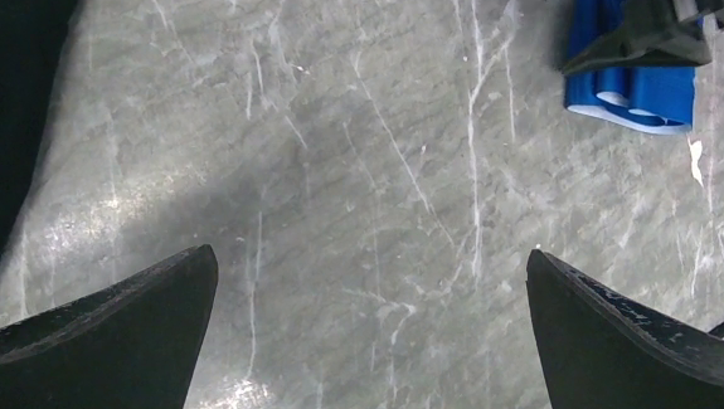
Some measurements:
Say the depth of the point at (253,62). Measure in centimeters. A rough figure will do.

Looks like 29 cm.

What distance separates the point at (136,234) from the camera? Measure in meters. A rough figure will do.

Looks like 0.27 m.

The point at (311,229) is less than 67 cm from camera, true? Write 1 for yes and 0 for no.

1

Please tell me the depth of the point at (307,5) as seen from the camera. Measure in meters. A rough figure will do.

0.30 m from the camera.

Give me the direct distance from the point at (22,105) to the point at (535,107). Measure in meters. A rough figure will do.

My estimate is 0.28 m.

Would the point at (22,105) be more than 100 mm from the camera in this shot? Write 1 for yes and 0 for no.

1

